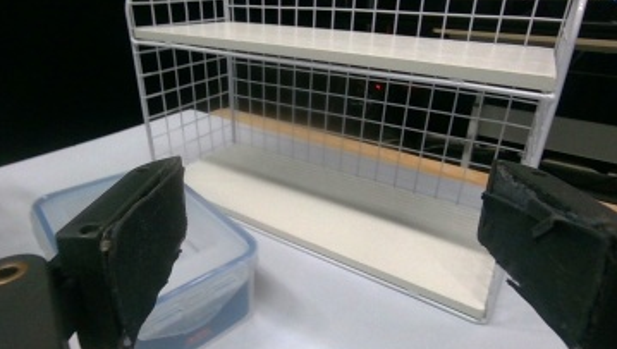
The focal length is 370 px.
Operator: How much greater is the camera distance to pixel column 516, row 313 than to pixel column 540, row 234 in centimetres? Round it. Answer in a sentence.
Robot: Taking pixel column 540, row 234 as the reference, pixel column 516, row 313 is farther away by 24 cm.
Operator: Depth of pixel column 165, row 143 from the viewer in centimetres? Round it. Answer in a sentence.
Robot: Pixel column 165, row 143 lies at roughly 61 cm from the camera.
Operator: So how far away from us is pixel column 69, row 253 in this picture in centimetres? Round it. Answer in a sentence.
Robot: Pixel column 69, row 253 sits 6 cm from the camera.
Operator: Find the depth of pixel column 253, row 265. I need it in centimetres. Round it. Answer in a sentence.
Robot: Pixel column 253, row 265 has a depth from the camera of 28 cm.
